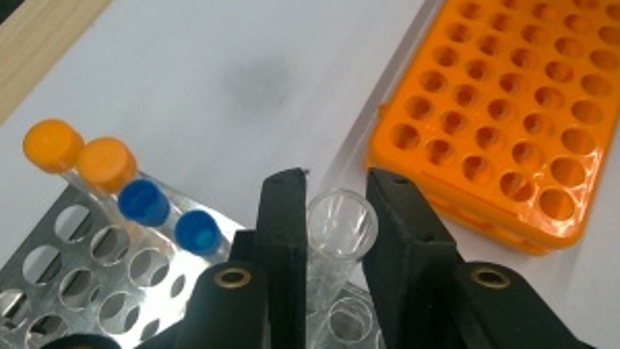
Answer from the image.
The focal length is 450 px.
> Judging by the image, how wide do you think the blue cap at [143, 203] is?
0.8 inches.
> Please report the distance between the lens and the orange cap at [50, 141].
7.1 inches.
> the depth at the orange rack at [499, 116]?
10.9 inches.
> What is the distance between the camera and the blue cap at [143, 203]?
6.6 inches.
